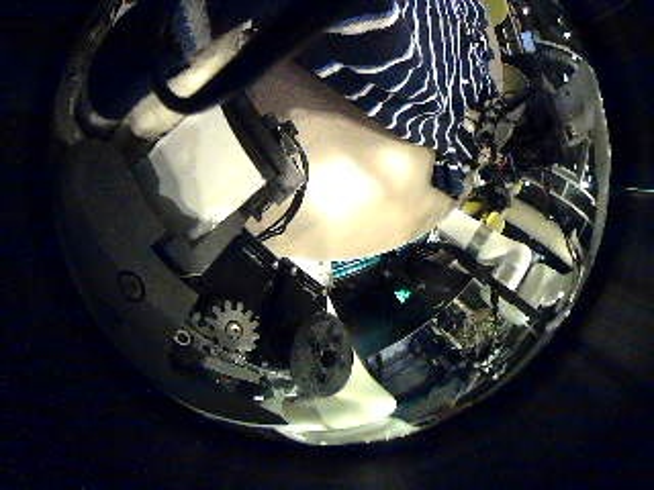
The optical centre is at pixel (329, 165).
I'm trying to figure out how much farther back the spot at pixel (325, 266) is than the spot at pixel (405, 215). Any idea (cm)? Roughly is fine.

5 cm.

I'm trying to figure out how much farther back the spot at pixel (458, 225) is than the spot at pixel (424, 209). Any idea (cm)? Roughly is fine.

9 cm.

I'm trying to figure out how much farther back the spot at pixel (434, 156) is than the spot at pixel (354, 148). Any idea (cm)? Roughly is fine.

5 cm.

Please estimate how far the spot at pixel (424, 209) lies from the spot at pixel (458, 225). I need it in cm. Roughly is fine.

24 cm.

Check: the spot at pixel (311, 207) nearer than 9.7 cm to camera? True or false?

False.

